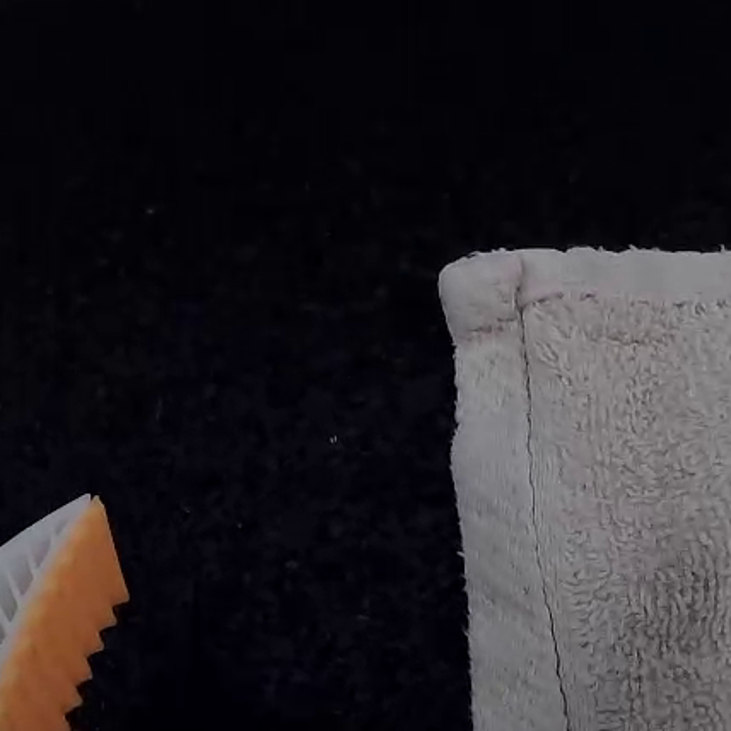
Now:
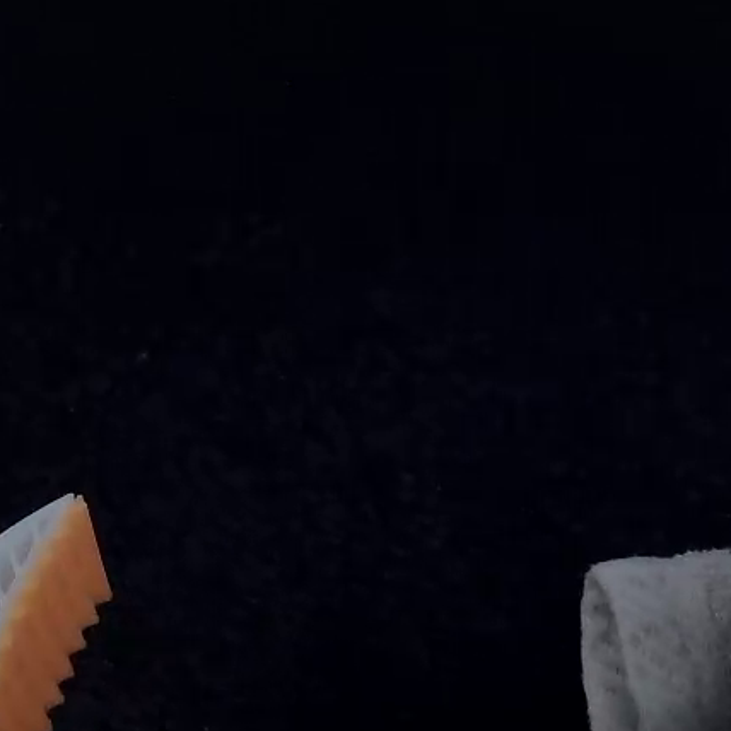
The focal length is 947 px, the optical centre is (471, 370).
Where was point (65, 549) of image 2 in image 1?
on the gripper
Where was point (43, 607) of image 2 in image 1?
on the gripper
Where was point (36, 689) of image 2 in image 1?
on the gripper
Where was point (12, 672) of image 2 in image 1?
on the gripper
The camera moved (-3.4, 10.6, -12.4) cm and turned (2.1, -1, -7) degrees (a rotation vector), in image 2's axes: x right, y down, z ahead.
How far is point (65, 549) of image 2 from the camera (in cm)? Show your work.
Match in image 1: it moves with the camera, so can't triangulate
Depth by eye ≈ 10.1 cm
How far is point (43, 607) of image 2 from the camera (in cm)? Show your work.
Match in image 1: it moves with the camera, so can't triangulate
Depth by eye ≈ 9.4 cm
